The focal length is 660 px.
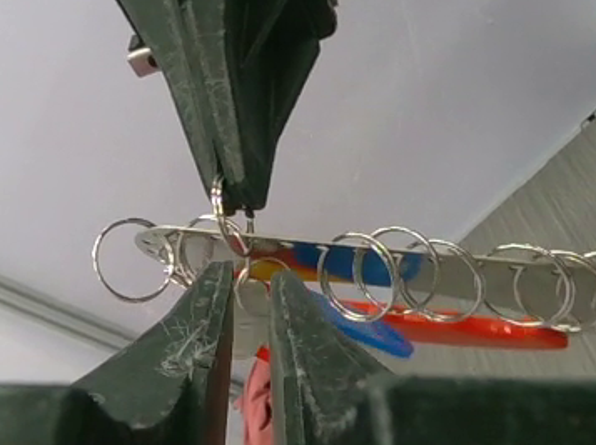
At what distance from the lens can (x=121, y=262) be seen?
883 mm

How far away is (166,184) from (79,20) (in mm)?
225

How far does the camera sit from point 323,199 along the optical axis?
0.832 m

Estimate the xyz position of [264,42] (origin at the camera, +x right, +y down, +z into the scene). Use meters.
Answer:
(-0.010, -0.054, 0.193)

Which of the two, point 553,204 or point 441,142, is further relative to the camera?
point 441,142

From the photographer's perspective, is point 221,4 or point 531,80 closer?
point 221,4

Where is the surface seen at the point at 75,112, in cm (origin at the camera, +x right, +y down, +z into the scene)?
(-25.7, -12.7, 73.5)

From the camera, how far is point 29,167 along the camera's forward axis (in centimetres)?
77.8

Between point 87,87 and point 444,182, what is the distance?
44.5 centimetres

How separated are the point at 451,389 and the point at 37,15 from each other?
72.1 cm

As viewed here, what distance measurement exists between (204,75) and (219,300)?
0.075m

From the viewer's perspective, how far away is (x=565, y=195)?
2.262 feet

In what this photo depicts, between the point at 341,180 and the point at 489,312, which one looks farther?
the point at 341,180

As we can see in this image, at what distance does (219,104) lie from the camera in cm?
16.9

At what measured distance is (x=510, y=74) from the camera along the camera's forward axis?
739 mm

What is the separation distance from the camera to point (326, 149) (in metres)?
0.787

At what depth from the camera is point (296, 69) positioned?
213 mm

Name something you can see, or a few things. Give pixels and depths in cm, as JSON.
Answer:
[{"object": "tag", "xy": [491, 329], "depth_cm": 17.9}]
